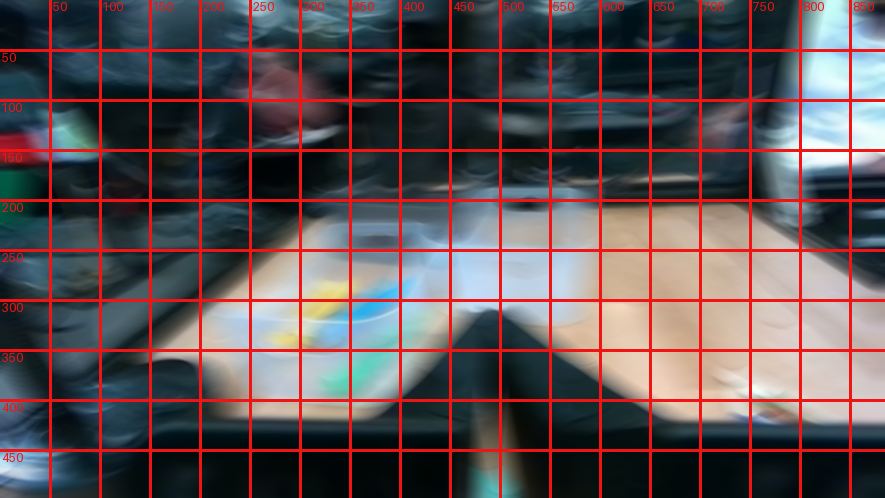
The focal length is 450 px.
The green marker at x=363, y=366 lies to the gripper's left.
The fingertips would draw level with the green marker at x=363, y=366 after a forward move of 0.179 meters.
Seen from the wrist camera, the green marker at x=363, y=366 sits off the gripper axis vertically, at 0.131 meters down.
